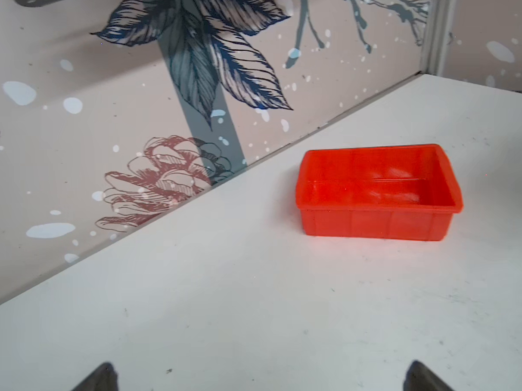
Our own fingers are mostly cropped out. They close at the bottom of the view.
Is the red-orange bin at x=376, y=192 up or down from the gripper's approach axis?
down

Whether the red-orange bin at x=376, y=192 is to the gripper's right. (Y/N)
Y

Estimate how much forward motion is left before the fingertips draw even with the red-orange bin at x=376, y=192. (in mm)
roughly 355 millimetres

